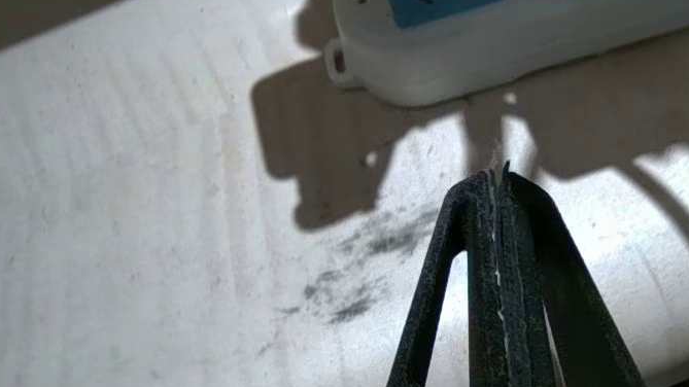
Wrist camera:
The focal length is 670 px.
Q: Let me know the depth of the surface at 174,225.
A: 241 millimeters
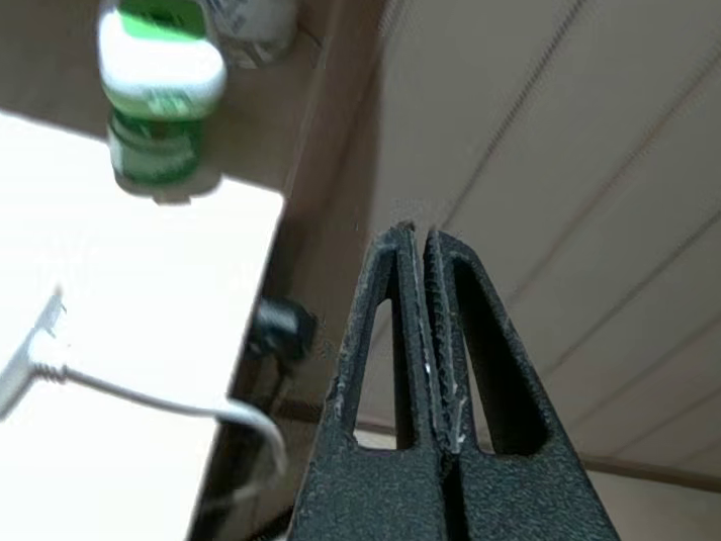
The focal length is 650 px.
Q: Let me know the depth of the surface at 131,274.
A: 299 millimeters
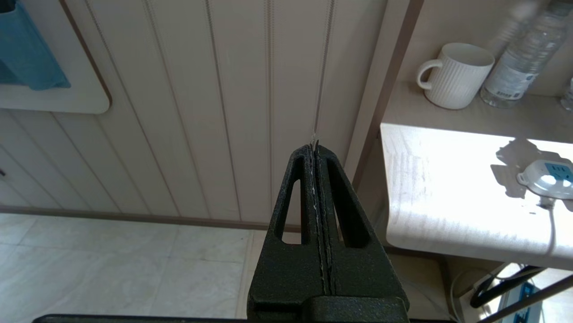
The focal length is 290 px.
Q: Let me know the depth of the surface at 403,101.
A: 587 millimeters
